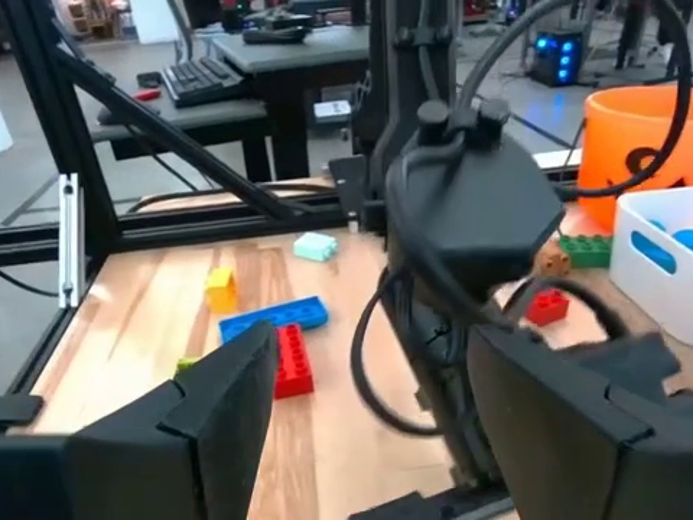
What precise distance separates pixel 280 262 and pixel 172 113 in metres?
0.541

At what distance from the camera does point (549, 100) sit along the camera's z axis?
4.007 metres

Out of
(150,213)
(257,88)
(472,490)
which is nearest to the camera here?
(472,490)

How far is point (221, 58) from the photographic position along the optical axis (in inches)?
46.10

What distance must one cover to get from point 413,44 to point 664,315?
1.044 ft

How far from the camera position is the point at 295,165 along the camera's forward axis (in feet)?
3.265

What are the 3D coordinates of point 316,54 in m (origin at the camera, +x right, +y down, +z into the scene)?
(-0.059, -0.401, 0.913)

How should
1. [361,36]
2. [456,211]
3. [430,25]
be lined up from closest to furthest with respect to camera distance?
[456,211] < [430,25] < [361,36]

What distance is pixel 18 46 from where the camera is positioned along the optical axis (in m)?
0.442

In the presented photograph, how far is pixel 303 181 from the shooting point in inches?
29.44

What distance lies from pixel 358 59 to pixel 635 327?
0.730 metres

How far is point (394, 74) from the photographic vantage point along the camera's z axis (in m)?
0.271

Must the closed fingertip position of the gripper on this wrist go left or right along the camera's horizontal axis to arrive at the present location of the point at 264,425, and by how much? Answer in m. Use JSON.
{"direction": "left", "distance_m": 0.023}

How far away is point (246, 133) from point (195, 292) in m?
0.513

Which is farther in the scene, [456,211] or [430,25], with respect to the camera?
[430,25]

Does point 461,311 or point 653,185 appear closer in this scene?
point 461,311

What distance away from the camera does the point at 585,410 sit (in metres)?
0.067

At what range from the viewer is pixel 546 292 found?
16.91 inches

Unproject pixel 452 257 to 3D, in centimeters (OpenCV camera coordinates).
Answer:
(3.8, -0.1, 16.9)

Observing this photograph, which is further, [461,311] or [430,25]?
[430,25]

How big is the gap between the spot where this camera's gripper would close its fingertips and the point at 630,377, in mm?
109

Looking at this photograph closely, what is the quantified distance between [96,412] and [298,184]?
0.443 metres

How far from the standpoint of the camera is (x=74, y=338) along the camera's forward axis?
0.437 metres

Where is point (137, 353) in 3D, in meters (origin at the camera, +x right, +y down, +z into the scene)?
(-0.188, 0.084, 0.415)

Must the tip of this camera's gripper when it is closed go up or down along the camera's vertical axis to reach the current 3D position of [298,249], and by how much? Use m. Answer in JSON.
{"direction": "up", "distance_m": 0.031}

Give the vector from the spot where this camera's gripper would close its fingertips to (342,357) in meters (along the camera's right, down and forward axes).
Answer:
(-0.010, 0.064, 0.290)

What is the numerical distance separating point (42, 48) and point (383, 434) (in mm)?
477
